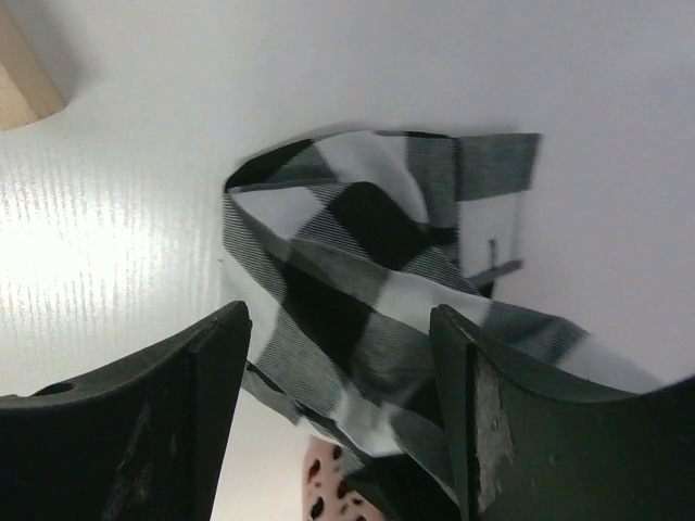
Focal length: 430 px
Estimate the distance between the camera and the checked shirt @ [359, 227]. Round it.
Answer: 17 cm
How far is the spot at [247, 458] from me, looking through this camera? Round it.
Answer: 26 cm
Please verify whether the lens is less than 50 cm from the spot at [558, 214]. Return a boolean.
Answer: true
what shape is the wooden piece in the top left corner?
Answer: blocky with straight edges
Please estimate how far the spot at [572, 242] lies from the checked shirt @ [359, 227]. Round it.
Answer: 13 cm
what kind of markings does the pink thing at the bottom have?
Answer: dark spots
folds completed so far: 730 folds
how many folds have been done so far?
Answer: 730 folds have been completed so far.
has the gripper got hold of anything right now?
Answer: there's a black and white checked cloth between its open jaws, but it doesn't look firmly gripped.
